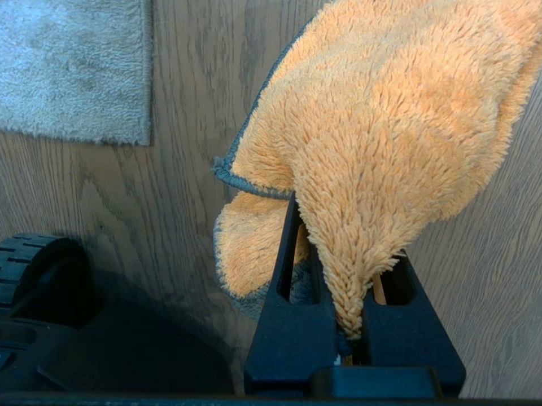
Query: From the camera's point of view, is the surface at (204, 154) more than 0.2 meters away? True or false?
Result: true
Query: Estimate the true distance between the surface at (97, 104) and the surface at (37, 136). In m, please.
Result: 0.111
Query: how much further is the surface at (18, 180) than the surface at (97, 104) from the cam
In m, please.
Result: 0.082
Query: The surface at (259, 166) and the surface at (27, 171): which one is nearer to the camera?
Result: surface at (259, 166)
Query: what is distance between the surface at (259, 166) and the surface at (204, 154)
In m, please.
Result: 0.314
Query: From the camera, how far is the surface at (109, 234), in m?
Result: 0.502
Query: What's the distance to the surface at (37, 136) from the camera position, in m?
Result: 0.457
